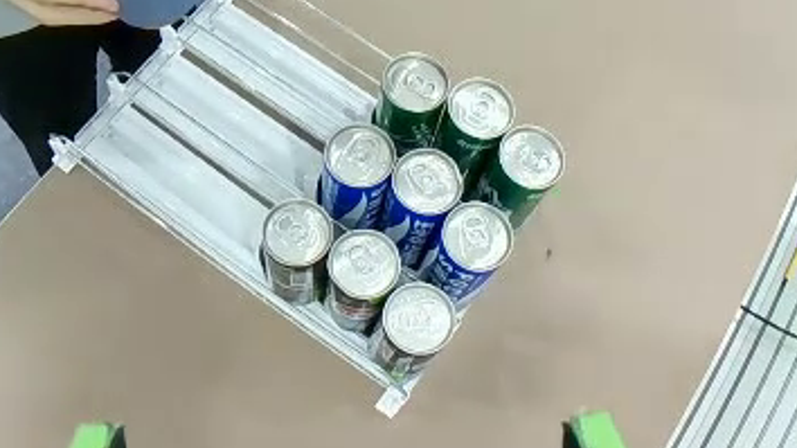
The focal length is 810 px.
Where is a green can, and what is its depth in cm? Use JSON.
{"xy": [417, 84], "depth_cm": 57.7}
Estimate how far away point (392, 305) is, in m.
0.559
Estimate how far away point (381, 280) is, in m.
0.567
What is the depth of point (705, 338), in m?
0.695
